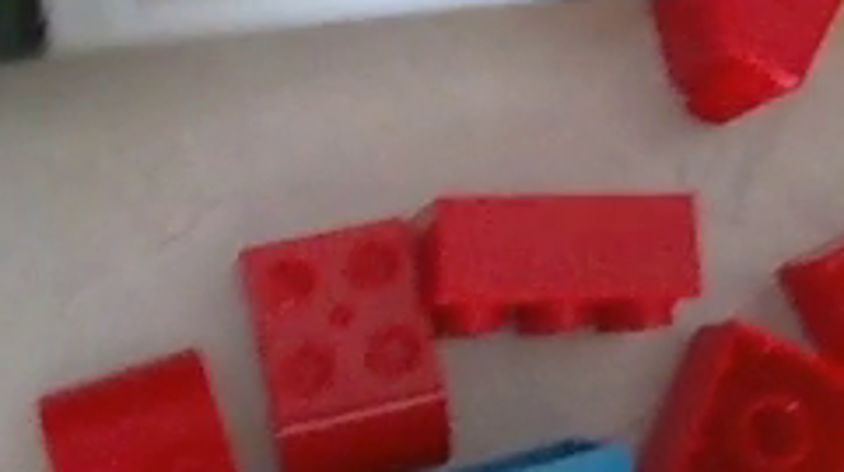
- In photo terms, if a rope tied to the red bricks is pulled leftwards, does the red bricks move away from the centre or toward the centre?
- toward the centre
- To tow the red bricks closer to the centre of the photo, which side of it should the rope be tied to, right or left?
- left
